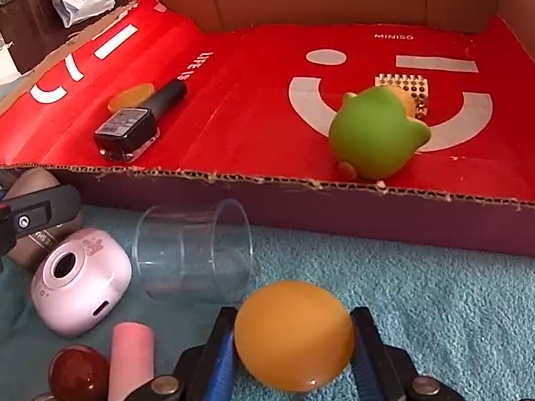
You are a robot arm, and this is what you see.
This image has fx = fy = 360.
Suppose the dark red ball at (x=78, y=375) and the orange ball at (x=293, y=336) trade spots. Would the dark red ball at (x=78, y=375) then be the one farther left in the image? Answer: no
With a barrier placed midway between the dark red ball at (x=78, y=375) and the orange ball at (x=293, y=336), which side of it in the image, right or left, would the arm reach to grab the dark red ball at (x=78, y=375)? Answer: left
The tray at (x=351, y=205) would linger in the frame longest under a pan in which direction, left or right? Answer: right
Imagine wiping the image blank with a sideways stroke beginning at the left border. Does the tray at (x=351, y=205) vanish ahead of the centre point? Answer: no
